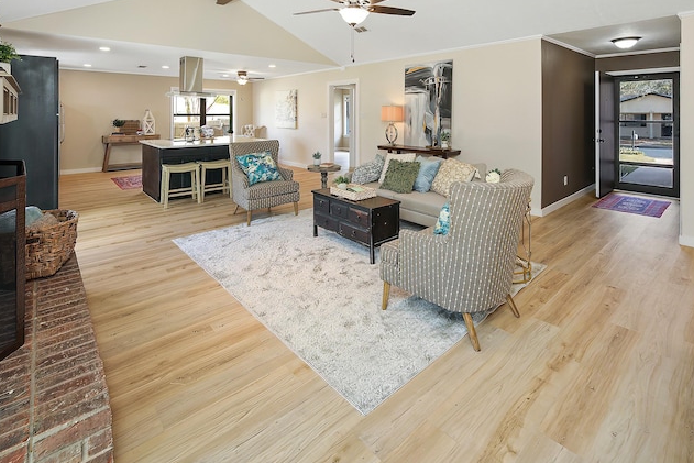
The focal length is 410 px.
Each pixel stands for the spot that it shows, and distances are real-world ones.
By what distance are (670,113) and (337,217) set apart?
235 inches

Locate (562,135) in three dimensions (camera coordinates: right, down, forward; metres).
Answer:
(3.17, -1.41, 6.00)

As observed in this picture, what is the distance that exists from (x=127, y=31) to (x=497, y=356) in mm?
5978

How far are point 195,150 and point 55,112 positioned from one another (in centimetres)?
197

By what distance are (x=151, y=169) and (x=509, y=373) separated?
618 centimetres

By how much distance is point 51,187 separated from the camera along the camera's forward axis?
5030 mm

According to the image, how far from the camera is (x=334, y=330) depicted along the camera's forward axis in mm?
2646

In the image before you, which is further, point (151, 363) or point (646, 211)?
point (646, 211)

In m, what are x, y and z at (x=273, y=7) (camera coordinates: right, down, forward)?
(-1.14, -3.48, 6.31)

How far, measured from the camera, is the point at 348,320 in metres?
2.77

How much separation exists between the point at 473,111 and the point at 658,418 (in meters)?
5.04

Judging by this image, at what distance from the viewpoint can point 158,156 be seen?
620 cm

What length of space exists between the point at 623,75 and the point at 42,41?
8.77 m

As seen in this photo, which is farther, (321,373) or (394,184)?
(394,184)

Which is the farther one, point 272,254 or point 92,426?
point 272,254

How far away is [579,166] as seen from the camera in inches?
261

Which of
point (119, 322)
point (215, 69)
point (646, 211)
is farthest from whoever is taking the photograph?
point (215, 69)

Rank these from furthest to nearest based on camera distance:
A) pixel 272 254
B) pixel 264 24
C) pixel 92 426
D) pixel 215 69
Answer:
1. pixel 215 69
2. pixel 264 24
3. pixel 272 254
4. pixel 92 426

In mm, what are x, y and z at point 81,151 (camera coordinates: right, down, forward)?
(-6156, -1865, 9461)

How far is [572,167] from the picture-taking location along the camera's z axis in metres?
6.40

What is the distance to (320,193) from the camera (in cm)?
441

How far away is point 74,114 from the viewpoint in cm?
930

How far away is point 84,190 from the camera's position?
732 cm
